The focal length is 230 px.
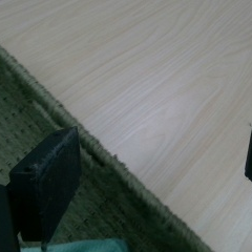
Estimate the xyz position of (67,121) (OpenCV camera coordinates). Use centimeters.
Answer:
(-3.3, -0.3, 13.2)

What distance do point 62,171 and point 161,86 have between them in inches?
9.65

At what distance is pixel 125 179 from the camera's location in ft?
0.388

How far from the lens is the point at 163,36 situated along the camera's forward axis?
1.186 ft

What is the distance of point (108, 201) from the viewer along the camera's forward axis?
0.727 ft

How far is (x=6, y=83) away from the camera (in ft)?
0.773

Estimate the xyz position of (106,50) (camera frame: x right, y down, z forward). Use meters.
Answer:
(-0.028, -0.111, 0.338)

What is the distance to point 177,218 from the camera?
0.108 metres

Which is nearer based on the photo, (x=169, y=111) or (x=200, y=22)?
(x=169, y=111)

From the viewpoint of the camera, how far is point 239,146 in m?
0.263

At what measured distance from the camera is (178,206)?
0.738 ft

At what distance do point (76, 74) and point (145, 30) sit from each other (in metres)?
0.141

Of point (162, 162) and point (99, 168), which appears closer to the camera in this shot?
point (99, 168)

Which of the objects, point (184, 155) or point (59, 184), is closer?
point (59, 184)

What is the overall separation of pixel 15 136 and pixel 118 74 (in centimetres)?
14.9

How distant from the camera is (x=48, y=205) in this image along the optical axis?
0.237ft

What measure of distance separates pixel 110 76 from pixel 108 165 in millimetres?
208

